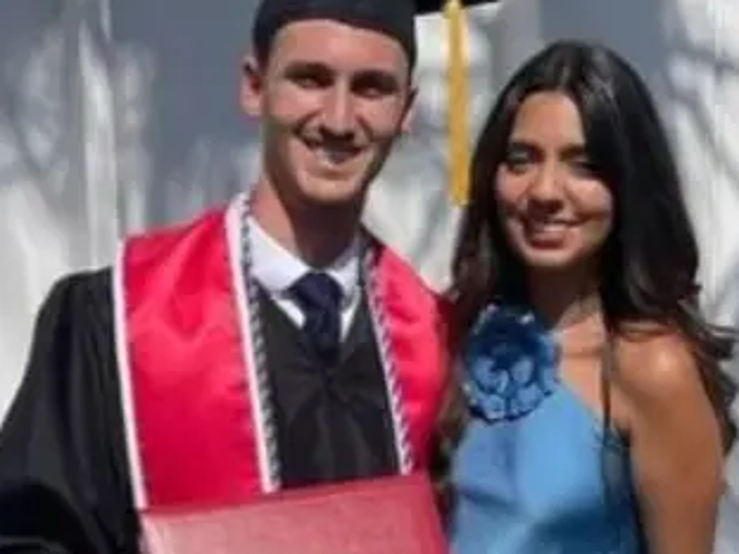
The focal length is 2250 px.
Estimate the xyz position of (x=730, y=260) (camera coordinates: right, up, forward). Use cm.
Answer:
(94, 4, 582)

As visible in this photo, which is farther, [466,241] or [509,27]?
[509,27]

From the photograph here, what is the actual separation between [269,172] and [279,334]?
196 millimetres

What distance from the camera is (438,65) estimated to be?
5330 mm

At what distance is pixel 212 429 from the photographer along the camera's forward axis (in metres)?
2.59

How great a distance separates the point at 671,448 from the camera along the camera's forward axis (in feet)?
8.70

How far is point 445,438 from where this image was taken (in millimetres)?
2712

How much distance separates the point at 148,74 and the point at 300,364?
269 cm

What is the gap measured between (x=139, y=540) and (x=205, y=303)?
0.98 ft

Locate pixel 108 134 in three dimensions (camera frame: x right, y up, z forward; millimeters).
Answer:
(-588, 320, 5074)

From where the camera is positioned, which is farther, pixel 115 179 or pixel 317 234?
pixel 115 179

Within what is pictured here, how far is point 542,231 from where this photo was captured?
2685 millimetres

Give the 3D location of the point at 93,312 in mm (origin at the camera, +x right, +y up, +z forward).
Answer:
(-325, -42, 2659)

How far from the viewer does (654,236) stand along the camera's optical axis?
106 inches

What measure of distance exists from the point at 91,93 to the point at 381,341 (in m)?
2.49

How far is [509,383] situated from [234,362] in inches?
13.4

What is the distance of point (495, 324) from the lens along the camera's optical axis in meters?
2.76

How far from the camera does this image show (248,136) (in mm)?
5312

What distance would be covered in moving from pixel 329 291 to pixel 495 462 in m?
0.29

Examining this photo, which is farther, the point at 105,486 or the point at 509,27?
the point at 509,27

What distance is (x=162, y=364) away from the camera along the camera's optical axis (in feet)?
8.57
